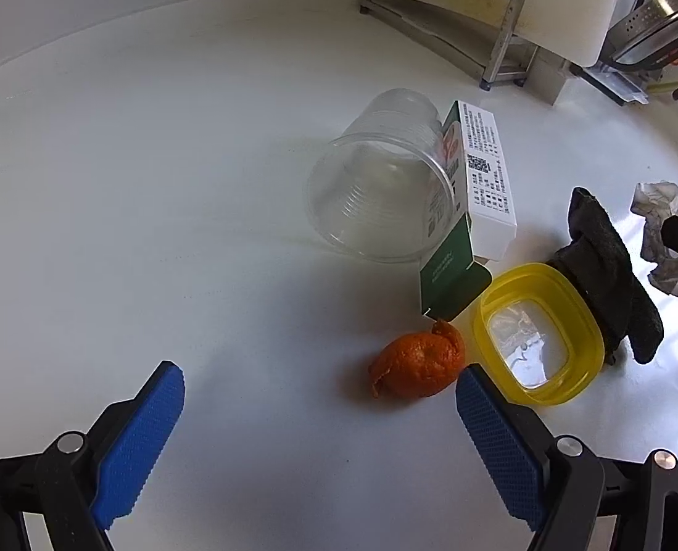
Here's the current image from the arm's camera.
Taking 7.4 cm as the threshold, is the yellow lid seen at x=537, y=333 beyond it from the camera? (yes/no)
Yes
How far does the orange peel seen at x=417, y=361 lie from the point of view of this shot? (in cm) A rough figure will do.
About 14 cm
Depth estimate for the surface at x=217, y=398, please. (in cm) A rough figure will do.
About 14 cm
